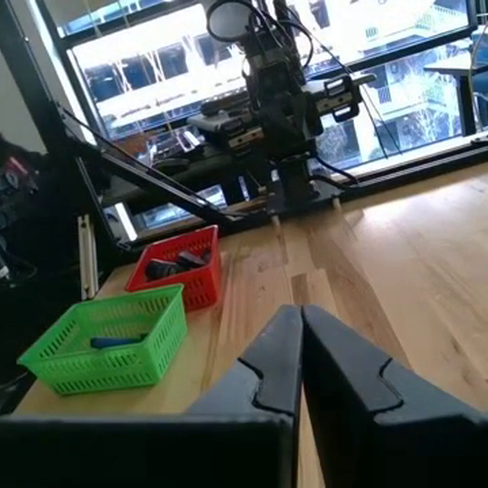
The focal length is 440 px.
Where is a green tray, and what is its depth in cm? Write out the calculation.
Position in the image: (75, 368)
Endpoints: (18, 362), (186, 330)
Size in the image = sqrt((186 - 18)^2 + (362 - 330)^2) = 171 px
Physical size ≈ 17.1 cm
Distance from the camera = focal length * physical size / size in the image = 440 * 17.1 / 171 = 44.0 cm
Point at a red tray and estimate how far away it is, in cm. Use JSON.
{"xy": [202, 279], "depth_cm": 53.0}
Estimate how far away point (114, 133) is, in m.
3.600
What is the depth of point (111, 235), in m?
0.772
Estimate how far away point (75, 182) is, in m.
0.729
